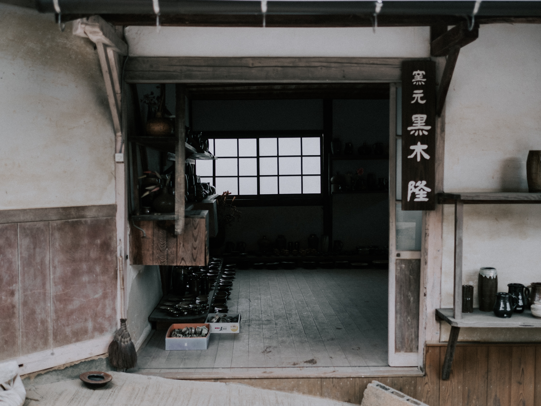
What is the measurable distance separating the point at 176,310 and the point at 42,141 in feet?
6.60

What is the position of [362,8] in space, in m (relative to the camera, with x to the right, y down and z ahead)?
(0.43, -0.91, 1.98)

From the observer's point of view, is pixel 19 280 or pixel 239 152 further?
pixel 239 152

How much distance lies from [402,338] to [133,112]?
8.92 feet

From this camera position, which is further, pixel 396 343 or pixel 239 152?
pixel 239 152

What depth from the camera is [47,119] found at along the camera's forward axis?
8.79ft

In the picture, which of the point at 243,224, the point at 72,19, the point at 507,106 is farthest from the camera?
the point at 243,224

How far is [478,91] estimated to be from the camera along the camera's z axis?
305 cm

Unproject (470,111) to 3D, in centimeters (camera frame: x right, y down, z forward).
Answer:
(144, -66, 306)

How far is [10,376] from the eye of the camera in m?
2.42

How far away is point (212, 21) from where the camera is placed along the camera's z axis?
2.61 metres

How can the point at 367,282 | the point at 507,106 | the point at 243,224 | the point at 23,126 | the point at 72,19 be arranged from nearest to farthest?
the point at 72,19 → the point at 23,126 → the point at 507,106 → the point at 367,282 → the point at 243,224

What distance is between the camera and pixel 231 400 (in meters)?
2.76

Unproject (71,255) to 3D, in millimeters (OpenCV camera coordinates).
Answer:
(-1313, 346, 2796)

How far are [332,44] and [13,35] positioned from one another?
6.73 feet

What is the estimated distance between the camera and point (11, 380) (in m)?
2.45

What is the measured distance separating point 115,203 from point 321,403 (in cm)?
200

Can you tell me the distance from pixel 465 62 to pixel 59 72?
2773mm

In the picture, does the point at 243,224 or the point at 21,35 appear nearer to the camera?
the point at 21,35

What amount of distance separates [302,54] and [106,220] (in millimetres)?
1811

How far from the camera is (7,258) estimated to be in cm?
255

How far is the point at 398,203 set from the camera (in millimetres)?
3196

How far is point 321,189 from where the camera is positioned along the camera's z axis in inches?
299
